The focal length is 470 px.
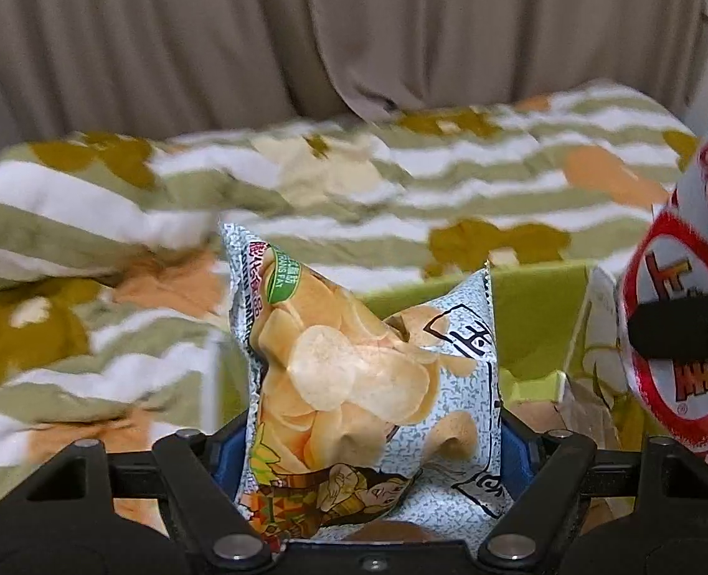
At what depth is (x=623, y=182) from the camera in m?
0.795

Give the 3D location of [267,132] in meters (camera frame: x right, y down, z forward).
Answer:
(-0.233, -0.415, 1.178)

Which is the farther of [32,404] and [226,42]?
[226,42]

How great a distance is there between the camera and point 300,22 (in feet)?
3.303

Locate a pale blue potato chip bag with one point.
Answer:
(361, 374)

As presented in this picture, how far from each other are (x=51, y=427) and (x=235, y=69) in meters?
1.005

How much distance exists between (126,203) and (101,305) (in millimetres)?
168

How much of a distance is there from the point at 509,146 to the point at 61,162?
2.908ft

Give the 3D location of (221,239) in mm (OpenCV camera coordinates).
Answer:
(-242, -88, 820)

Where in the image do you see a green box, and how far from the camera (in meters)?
[536,312], 0.294 meters

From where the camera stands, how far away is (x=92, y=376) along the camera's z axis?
552 millimetres

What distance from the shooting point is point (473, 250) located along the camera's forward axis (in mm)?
752

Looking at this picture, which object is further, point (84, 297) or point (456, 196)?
point (456, 196)

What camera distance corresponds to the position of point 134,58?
1053 millimetres

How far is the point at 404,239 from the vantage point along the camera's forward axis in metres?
0.787

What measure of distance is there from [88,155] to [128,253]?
174 mm

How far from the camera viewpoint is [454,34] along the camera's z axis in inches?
41.64

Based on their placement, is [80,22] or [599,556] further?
[80,22]

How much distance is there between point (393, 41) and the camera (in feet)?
3.521
